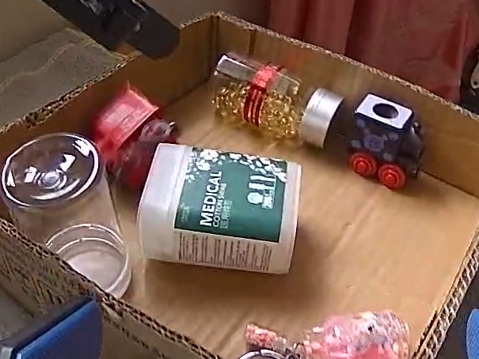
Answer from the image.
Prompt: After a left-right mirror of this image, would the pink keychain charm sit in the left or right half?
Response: Left.

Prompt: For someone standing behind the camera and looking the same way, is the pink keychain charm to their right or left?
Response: Right.

